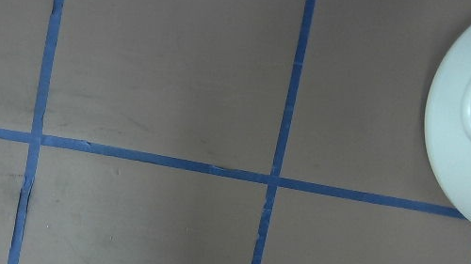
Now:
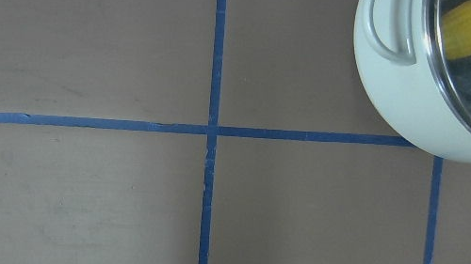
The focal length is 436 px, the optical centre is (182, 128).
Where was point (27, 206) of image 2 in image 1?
[76, 236]
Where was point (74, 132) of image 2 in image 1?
[135, 167]
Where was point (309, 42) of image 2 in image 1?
[380, 105]
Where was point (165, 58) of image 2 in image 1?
[236, 103]
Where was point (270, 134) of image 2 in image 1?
[330, 191]
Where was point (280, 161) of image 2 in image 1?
[335, 218]
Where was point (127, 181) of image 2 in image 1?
[181, 222]
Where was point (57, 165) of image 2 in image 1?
[112, 198]
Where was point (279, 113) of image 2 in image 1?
[341, 171]
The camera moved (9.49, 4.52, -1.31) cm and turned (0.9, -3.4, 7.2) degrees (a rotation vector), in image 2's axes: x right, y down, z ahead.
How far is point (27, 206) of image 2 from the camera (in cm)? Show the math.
Same point in image 1: (76, 236)
Lens distortion: small
Without the rotation = (76, 236) rotated by (-0.9, 3.4, -7.2) degrees = (117, 253)
Shift in x = 117 - 27 = 90 px
Pixels from centre = 117 - 182 = -65 px
Depth = (focal length * move right - pixels from centre * move ahead) / shift = (436 * 9.49 - (-65) * (-1.31)) / 90 = (4137.64 - 85.15) / 90 = 4052.49 / 90 = 45.0 cm
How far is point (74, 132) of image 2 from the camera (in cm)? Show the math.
Same point in image 1: (135, 167)
Lens distortion: small
Without the rotation = (135, 167) rotated by (-0.9, 3.4, -7.2) degrees = (167, 178)
Shift in x = 167 - 74 = 93 px
Pixels from centre = 167 - 182 = -15 px
Depth = (focal length * move right - pixels from centre * move ahead) / shift = (436 * 9.49 - (-15) * (-1.31)) / 93 = (4137.64 - 19.65) / 93 = 4117.99 / 93 = 44.3 cm
